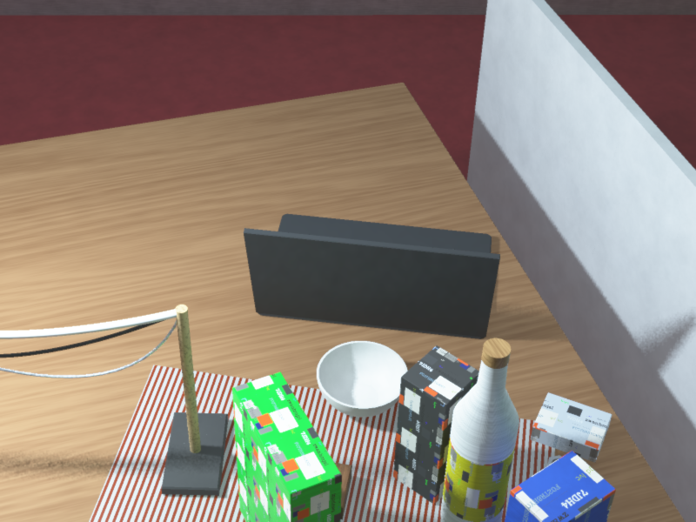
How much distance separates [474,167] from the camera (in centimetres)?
236.2

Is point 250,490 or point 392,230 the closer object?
point 250,490

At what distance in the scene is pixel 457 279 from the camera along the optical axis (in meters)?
1.549

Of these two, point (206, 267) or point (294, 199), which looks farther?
point (294, 199)

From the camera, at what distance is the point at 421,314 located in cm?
163.9

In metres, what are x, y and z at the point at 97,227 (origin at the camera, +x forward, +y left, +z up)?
(1.846, 0.403, 0.054)

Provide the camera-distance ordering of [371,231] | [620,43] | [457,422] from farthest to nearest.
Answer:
[620,43]
[371,231]
[457,422]

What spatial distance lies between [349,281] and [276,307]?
14.3 centimetres

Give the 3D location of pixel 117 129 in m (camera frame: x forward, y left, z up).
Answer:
(2.050, 0.410, 0.235)

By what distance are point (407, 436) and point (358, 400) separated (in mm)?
174

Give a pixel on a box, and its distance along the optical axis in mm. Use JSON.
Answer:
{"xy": [281, 458], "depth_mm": 1215}

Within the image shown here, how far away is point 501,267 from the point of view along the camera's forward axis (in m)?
1.796

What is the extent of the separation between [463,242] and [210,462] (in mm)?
575

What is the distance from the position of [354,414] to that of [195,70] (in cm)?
241.7

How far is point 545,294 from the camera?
7.014 ft

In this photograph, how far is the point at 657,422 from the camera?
181.0cm

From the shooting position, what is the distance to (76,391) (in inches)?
62.33

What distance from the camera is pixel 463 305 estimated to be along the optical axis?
160.4 centimetres

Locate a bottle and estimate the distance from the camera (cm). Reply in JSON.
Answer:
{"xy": [481, 444], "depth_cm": 129.1}
